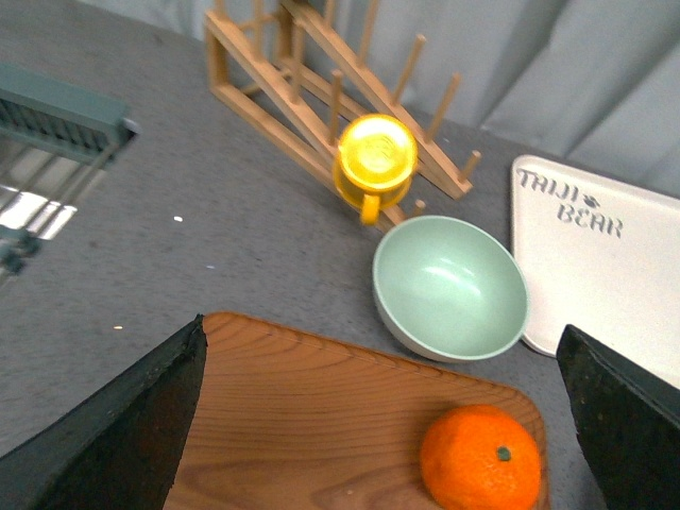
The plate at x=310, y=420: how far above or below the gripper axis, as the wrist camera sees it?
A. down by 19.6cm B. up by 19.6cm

A

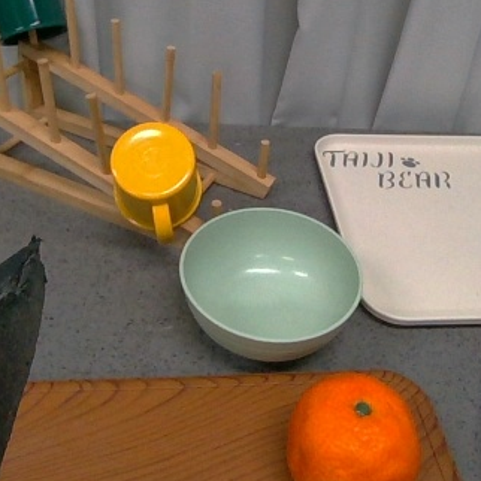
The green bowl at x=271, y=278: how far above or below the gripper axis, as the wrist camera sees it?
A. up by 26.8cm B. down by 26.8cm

B

